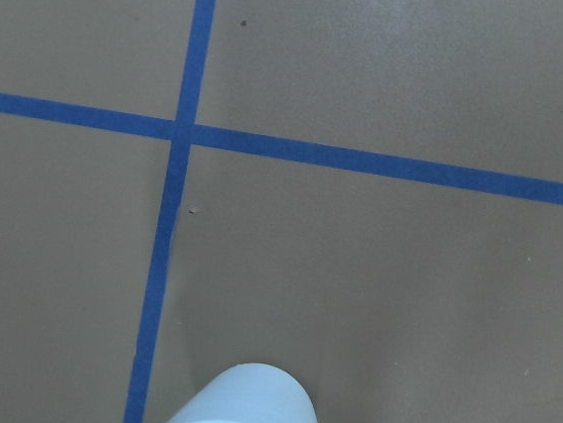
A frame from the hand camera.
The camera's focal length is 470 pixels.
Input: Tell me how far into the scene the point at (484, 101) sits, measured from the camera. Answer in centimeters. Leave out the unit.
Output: 22
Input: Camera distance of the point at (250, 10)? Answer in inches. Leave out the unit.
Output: 9
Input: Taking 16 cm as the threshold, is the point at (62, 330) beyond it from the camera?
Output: Yes.
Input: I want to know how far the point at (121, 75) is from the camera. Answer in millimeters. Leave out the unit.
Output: 234
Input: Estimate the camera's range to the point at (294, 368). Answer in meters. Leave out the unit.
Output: 0.23
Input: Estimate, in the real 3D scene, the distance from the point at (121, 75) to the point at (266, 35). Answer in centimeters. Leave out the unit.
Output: 8
